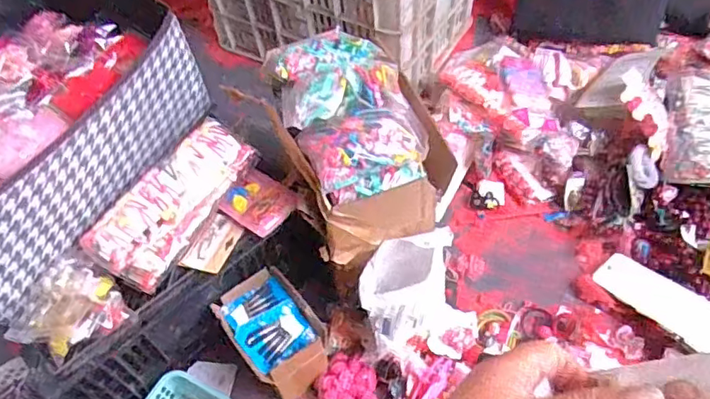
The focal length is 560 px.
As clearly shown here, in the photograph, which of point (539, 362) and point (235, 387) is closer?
point (539, 362)

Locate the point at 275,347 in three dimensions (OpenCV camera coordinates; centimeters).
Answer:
(-10.2, 19.0, 71.3)

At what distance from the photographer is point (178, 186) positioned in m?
0.689

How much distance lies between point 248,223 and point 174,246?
0.327 ft

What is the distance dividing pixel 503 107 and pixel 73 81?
661 millimetres

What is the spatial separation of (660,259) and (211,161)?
2.239ft

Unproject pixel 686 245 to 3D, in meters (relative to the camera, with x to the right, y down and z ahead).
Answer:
(0.509, 0.070, 0.854)

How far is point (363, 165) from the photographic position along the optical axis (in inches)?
25.91

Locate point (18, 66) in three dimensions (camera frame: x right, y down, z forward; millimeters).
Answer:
(-449, -178, 740)

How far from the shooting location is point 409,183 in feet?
2.274

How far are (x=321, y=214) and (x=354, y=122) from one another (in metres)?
0.120

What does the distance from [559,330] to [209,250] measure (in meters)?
0.502

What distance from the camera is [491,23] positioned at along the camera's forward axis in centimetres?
125.7

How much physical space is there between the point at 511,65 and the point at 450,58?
0.738ft

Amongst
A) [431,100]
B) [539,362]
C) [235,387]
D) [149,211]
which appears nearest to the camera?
[539,362]

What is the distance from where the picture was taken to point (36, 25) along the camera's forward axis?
80.3cm

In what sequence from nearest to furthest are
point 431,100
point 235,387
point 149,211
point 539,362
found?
point 539,362
point 149,211
point 235,387
point 431,100

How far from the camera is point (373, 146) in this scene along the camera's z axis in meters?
0.660

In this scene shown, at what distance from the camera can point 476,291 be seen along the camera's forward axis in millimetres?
865

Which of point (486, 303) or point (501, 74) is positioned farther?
point (501, 74)

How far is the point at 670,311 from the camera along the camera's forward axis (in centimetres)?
77.4

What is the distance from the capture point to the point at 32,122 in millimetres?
640

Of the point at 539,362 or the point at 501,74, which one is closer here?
the point at 539,362
